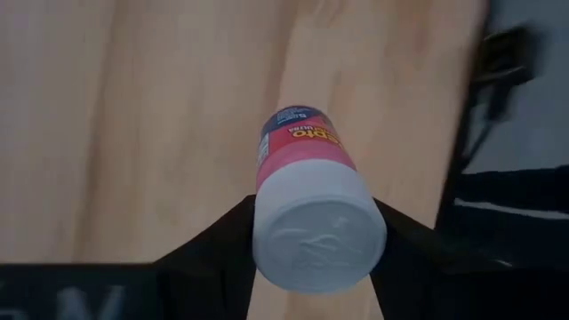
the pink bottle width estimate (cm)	3.5
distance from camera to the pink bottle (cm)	7.8
